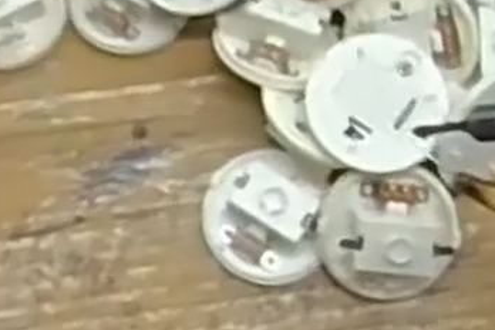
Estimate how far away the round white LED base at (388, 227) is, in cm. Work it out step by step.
Endpoints: (315, 235), (461, 235)
True size ≈ 4.1 cm
Size in pixels = 461 - 315 = 146 px
Focal length ≈ 1090 px
Depth = focal length × true size / size in pixels = 1090 × 4.1 / 146 = 30.6 cm
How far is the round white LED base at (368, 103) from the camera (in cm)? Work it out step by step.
Endpoints: (304, 103), (450, 103)
True size ≈ 4.1 cm
Size in pixels = 450 - 304 = 146 px
Depth = focal length × true size / size in pixels = 1090 × 4.1 / 146 = 30.6 cm
